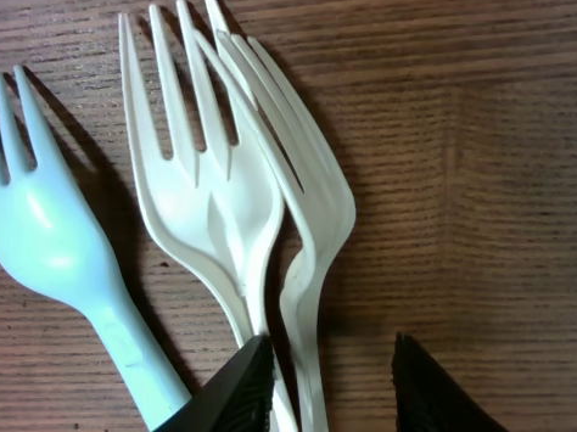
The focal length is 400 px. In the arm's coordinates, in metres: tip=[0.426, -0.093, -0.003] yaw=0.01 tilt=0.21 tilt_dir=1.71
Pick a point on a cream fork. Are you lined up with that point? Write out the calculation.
Cream fork: at (311, 213)
Where the gripper would land: (334, 334)
Offset right in the image ~ -0.005 m
Offset up in the image ~ 0.036 m
Image right, in the arm's axes = (cos(yaw), sin(yaw)) = (cos(0.01), sin(0.01)) = (1.000, 0.010)
Image up, in the arm's axes = (-sin(yaw), cos(yaw)) = (-0.010, 1.000)
Move = offset right * image right + offset up * image up = -0.005 * (1.000, 0.010) + 0.036 * (-0.010, 1.000) = (-0.005, 0.036) m
Goal = tip + move = (0.426, -0.093) + (-0.005, 0.036) = (0.421, -0.057) m
Length of the move = sqrt((-0.005)**2 + 0.036**2) = 0.036 m
Lined up (within 0.02 m)? 0.036 >= 0.02, so no
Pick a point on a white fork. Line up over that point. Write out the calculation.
White fork: at (209, 202)
Where the gripper would land: (334, 334)
Offset right in the image ~ -0.026 m
Offset up in the image ~ 0.038 m
Image right, in the arm's axes = (cos(yaw), sin(yaw)) = (cos(0.01), sin(0.01)) = (1.000, 0.010)
Image up, in the arm's axes = (-sin(yaw), cos(yaw)) = (-0.010, 1.000)
Move = offset right * image right + offset up * image up = -0.026 * (1.000, 0.010) + 0.038 * (-0.010, 1.000) = (-0.026, 0.038) m
Goal = tip + move = (0.426, -0.093) + (-0.026, 0.038) = (0.400, -0.055) m
Length of the move = sqrt((-0.026)**2 + 0.038**2) = 0.046 m
Lined up to begin with (within 0.02 m)? 0.046 >= 0.02, so no
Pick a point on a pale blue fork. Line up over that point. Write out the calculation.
Pale blue fork: at (45, 225)
Where the gripper would land: (334, 334)
Offset right in the image ~ -0.063 m
Offset up in the image ~ 0.032 m
Image right, in the arm's axes = (cos(yaw), sin(yaw)) = (cos(0.01), sin(0.01)) = (1.000, 0.010)
Image up, in the arm's axes = (-sin(yaw), cos(yaw)) = (-0.010, 1.000)
Move = offset right * image right + offset up * image up = -0.063 * (1.000, 0.010) + 0.032 * (-0.010, 1.000) = (-0.063, 0.031) m
Goal = tip + move = (0.426, -0.093) + (-0.063, 0.031) = (0.363, -0.062) m
Length of the move = sqrt((-0.063)**2 + 0.031**2) = 0.070 m
Lined up to begin with (within 0.02 m)? 0.070 >= 0.02, so no
